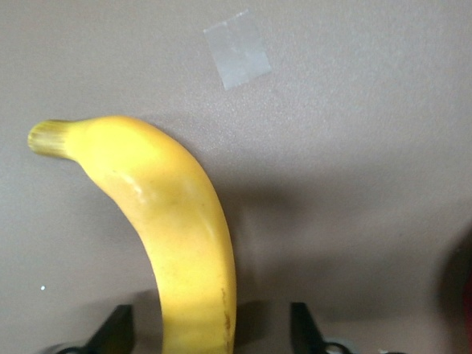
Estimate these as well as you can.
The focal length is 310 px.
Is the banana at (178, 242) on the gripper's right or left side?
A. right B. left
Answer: B. left
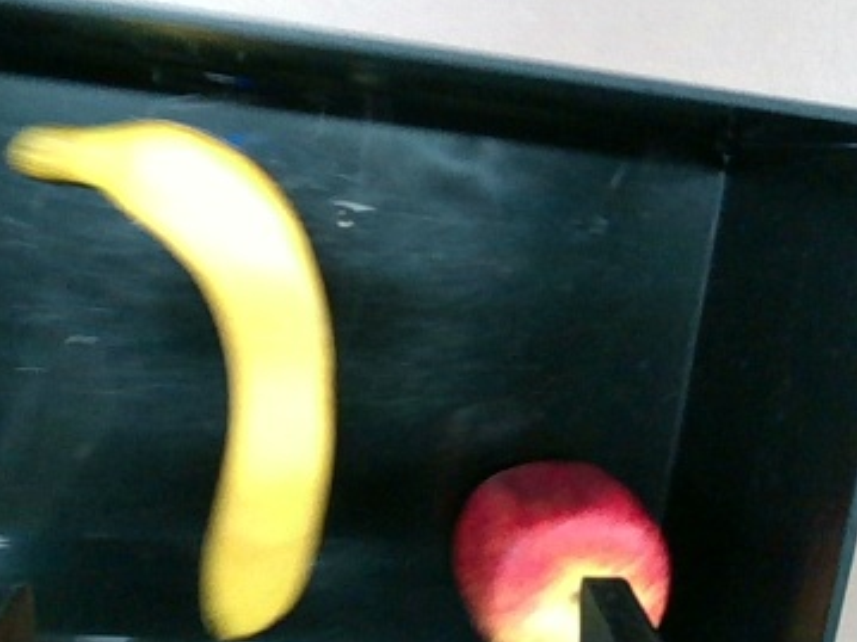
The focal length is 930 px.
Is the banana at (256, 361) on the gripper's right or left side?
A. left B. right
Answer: A. left
